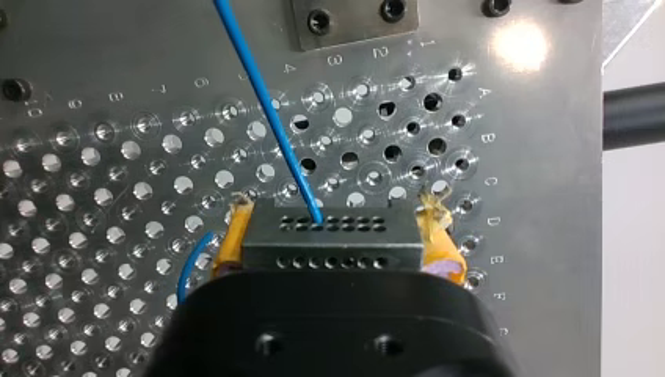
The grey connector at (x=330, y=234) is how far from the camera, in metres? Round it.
0.11 meters.
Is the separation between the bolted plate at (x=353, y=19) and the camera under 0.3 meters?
Yes.
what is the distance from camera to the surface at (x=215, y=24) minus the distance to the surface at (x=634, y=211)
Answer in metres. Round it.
-0.06 meters.
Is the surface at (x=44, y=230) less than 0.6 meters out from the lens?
Yes.
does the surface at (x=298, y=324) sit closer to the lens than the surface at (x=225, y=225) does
Yes.
